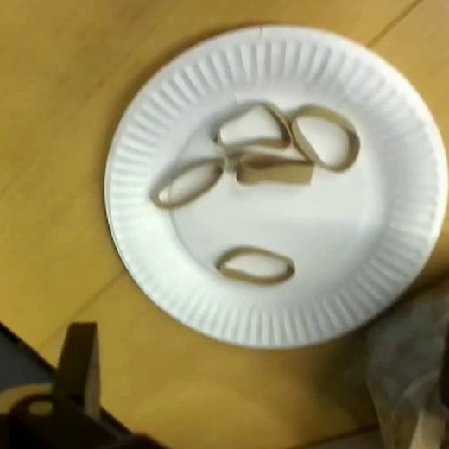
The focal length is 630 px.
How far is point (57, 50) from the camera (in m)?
0.421
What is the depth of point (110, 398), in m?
0.556
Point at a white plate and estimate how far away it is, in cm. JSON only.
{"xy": [355, 224], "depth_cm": 43.3}
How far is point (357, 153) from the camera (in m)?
0.408
